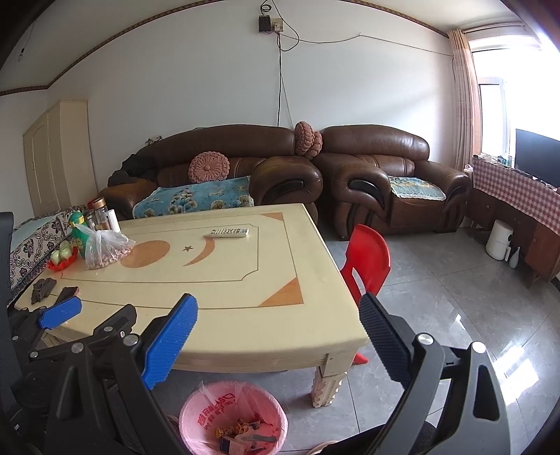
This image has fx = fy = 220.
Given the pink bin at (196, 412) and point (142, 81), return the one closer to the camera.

the pink bin at (196, 412)

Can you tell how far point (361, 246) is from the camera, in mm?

about 732mm

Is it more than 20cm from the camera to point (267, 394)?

yes

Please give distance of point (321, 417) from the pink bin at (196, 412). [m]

about 0.425m

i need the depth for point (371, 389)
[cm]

about 60.9cm

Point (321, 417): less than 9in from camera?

no

